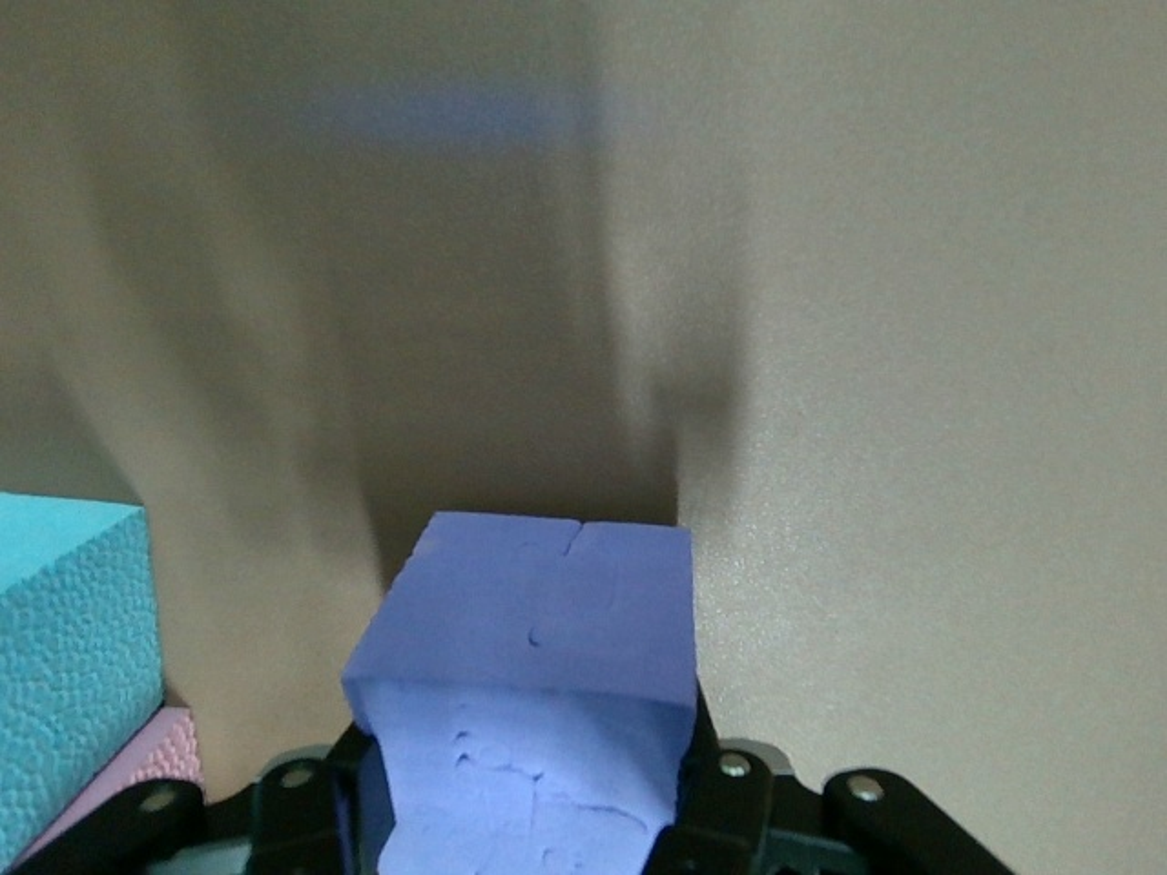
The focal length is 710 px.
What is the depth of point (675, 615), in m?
0.136
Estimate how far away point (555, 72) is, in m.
0.151
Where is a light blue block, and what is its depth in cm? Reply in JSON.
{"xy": [79, 615], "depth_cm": 16.2}
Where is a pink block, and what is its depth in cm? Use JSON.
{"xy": [165, 748], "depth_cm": 18.9}
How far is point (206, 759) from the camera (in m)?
0.204
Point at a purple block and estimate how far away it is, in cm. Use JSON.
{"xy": [520, 675], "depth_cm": 12.1}
